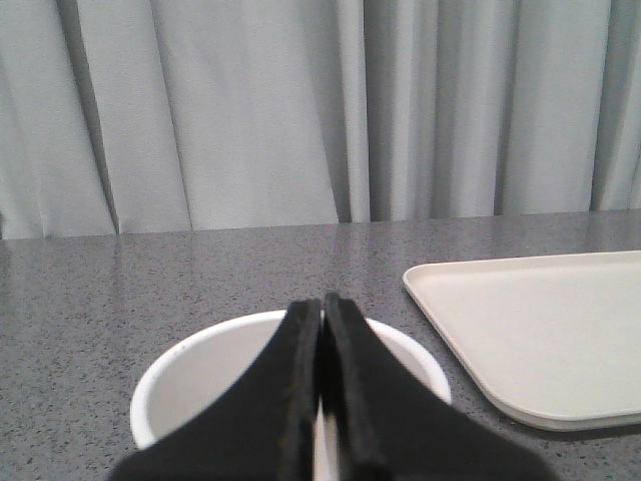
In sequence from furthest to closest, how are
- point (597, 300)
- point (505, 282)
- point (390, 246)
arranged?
point (390, 246) > point (505, 282) > point (597, 300)

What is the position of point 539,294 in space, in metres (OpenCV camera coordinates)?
(0.182, 0.063, 0.412)

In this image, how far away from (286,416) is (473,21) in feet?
2.10

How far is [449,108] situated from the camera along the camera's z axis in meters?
0.66

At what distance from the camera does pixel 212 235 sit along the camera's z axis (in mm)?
604

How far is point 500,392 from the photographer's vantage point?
28.5 centimetres

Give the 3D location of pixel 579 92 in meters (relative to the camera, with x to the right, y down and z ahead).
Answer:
(0.332, -0.162, 0.638)

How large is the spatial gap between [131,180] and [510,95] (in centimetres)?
50.4

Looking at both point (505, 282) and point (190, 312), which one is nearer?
point (190, 312)

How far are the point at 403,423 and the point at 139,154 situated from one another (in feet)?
1.93

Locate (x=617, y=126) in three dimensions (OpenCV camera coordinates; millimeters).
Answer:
(396, -122, 662)

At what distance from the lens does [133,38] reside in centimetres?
56.3

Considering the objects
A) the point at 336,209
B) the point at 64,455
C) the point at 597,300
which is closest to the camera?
the point at 64,455

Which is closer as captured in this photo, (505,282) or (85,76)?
(505,282)

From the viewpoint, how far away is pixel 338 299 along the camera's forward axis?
0.395 feet

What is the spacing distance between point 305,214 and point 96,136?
27.4cm

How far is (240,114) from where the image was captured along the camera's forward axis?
1.999 feet

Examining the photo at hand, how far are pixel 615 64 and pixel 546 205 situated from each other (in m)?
0.20

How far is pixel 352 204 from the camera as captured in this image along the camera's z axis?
65.1cm

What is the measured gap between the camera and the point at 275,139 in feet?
2.02

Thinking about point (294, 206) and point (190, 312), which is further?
point (294, 206)

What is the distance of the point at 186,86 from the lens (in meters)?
0.60

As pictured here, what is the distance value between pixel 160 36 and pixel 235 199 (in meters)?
0.21
